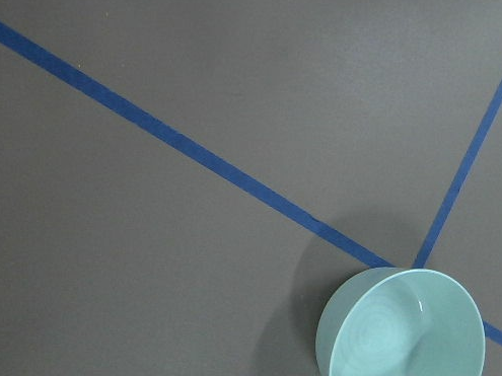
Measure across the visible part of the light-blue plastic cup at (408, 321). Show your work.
Physical size ≈ 11.1 cm
Edge pixels: (319, 321), (481, 321)
Size in pixels = 481 - 319 = 162 px
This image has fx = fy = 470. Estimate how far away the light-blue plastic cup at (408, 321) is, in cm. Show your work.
Distance = focal length · physical size / size in pixels = 470 · 11.1 / 162 = 32.2 cm
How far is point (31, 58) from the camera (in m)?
0.266
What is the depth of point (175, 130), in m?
0.294
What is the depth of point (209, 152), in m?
0.301
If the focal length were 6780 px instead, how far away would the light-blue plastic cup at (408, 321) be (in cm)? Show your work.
Distance = focal length · physical size / size in pixels = 6780 · 11.1 / 162 = 464.6 cm
